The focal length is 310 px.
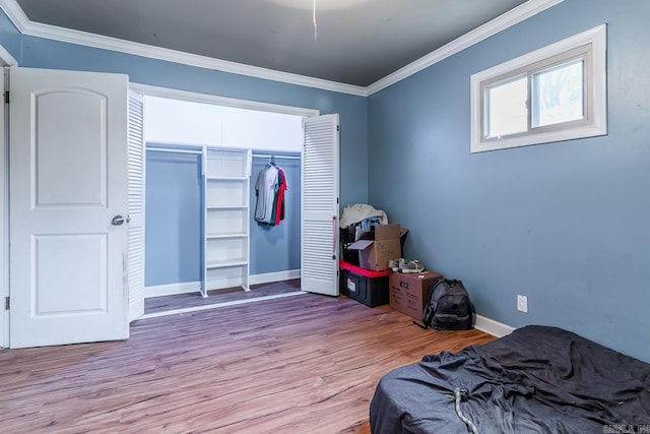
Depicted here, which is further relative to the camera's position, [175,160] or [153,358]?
[175,160]

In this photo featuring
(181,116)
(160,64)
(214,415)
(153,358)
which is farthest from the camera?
(181,116)

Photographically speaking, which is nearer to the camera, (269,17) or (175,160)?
(269,17)

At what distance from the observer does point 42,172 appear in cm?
245

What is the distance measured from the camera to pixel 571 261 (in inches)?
85.7

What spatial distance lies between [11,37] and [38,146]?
0.95 meters

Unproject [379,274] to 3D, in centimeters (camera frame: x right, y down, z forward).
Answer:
(59, 63, 340)

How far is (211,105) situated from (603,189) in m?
3.73

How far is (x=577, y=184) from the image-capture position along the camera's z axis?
2.13 m

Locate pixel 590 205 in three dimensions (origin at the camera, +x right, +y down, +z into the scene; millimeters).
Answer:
(1765, -74, 2066)

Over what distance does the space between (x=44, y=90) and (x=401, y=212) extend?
3.53 m

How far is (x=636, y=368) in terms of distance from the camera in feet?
5.58

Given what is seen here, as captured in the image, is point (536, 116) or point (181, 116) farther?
point (181, 116)

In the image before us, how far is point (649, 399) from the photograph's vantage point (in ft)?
4.74

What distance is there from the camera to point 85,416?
66.2 inches

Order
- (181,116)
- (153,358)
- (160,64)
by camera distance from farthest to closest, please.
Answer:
(181,116), (160,64), (153,358)

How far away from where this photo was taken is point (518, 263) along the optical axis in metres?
2.51

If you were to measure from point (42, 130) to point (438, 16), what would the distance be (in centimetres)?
332

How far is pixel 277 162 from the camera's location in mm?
4617

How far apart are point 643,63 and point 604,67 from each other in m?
0.18

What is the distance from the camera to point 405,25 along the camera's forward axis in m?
2.73

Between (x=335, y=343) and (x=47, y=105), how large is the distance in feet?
9.79

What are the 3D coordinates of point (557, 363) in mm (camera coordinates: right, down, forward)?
(1333, 840, 1785)
